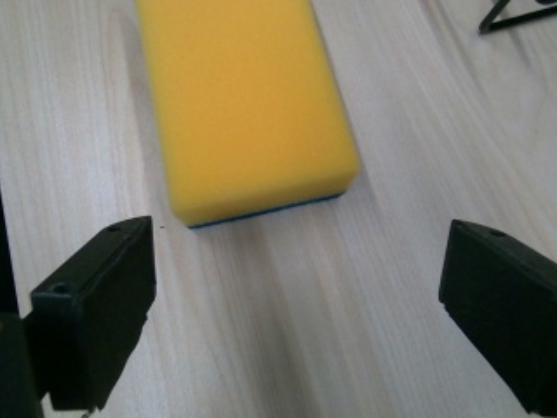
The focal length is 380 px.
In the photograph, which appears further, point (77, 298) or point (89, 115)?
point (89, 115)

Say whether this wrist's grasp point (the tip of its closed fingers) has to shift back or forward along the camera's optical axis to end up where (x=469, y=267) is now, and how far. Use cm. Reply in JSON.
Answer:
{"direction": "back", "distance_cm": 3.3}

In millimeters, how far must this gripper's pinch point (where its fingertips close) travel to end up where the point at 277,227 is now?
52

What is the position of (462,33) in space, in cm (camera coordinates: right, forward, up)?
(9.1, 19.1, 8.7)

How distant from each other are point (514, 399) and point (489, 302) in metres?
0.108

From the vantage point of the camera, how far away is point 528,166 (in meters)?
0.176

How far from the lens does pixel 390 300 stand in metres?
0.159

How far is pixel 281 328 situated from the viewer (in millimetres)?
155

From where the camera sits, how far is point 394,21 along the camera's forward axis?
191mm

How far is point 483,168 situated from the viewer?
175 mm

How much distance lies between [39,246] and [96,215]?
2.7cm

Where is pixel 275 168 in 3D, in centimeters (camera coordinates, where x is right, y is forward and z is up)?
(-0.1, 13.5, 1.5)

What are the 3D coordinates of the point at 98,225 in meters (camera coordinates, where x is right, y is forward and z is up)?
(-0.079, 0.161, -0.007)

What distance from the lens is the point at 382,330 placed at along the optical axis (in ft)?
0.514

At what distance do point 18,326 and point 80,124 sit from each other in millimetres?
136

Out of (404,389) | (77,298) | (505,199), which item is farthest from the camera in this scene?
(505,199)

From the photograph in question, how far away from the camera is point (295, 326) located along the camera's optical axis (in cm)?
15.5

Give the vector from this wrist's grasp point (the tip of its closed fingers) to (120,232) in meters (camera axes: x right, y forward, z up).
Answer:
(-0.039, -0.030, 0.001)

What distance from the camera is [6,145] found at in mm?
167

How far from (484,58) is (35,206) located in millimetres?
222

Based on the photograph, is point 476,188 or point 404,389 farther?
point 476,188

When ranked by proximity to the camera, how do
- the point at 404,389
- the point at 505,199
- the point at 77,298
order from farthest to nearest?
the point at 505,199, the point at 404,389, the point at 77,298

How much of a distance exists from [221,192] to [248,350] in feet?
0.218

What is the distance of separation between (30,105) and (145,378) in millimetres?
135

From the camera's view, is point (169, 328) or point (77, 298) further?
point (169, 328)

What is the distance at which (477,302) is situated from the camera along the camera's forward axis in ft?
0.253

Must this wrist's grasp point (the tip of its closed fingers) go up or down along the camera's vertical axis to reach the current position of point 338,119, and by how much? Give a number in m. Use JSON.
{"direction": "up", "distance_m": 0.039}
